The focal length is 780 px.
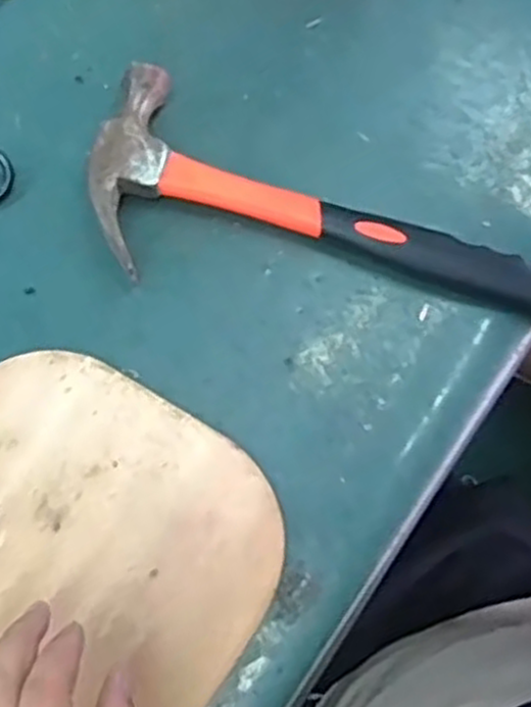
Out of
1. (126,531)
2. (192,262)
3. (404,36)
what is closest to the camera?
(126,531)

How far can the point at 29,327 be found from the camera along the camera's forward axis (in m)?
0.489

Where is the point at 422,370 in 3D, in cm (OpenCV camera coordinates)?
(9.4, 0.8, 49.6)

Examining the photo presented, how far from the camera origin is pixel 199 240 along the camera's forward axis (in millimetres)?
497

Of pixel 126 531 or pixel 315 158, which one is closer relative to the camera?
pixel 126 531

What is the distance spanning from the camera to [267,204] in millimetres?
489

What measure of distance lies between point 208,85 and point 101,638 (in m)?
0.356

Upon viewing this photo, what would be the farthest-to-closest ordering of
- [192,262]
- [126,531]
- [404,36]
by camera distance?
[404,36]
[192,262]
[126,531]

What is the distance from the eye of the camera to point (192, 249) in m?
0.497

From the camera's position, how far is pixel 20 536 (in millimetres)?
448

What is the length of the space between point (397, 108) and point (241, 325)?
18.8 cm

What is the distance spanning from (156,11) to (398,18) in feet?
0.568

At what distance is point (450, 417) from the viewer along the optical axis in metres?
0.494

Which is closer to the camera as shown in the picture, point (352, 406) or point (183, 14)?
point (352, 406)

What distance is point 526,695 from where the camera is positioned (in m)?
0.412

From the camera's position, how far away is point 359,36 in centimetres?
54.4

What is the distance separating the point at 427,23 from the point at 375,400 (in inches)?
10.77

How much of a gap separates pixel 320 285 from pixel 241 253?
0.175 feet

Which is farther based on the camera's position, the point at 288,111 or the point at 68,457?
the point at 288,111

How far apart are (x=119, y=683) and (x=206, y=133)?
33.5 centimetres

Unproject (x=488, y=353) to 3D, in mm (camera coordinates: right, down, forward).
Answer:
(134, -3, 498)

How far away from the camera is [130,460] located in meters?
0.461

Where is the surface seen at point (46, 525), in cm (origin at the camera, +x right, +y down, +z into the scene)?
(-12.6, 9.7, 45.0)
